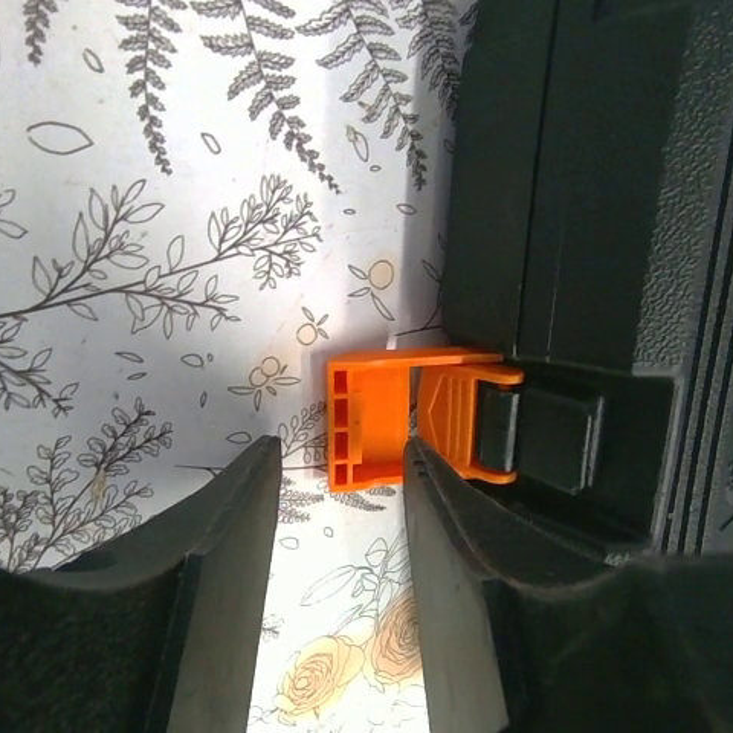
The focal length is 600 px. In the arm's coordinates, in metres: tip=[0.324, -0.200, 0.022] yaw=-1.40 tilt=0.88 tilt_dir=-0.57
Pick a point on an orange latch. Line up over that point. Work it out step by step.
Orange latch: pixel (368, 382)
Going straight down, the gripper lands at: (312, 436)
Gap right in the picture ≈ 0.014 m
Gap up in the picture ≈ 0.014 m
Picture right, in the arm's axes = (cos(yaw), sin(yaw)) = (cos(-1.40), sin(-1.40)) = (0.170, -0.985)
Picture up, in the arm's axes = (-sin(yaw), cos(yaw)) = (0.985, 0.170)
Move = gap right × picture right + gap up × picture up = 0.014 × (0.170, -0.985) + 0.014 × (0.985, 0.170) = (0.016, -0.011) m
Target = tip + move = (0.324, -0.200) + (0.016, -0.011) = (0.340, -0.211) m
Distance to move = √(0.016² + (-0.011)²) = 0.019 m
Lined up before the move (within 0.02 m)? 0.019 < 0.02, so yes
